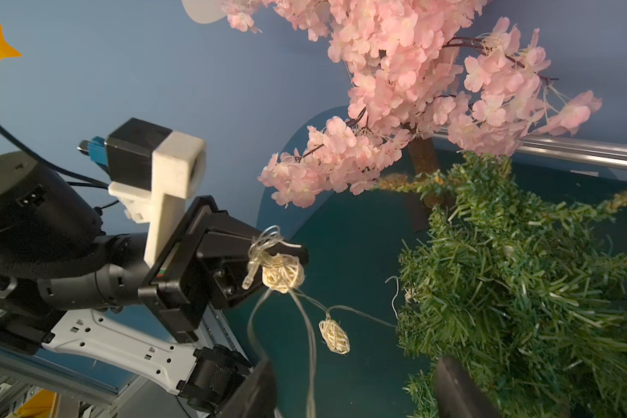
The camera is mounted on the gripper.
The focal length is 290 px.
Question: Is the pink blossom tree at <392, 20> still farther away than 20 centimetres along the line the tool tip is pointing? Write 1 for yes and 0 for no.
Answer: 1

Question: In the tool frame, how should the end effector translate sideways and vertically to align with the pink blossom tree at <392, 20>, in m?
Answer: 0.051 metres to the right / 0.131 metres up

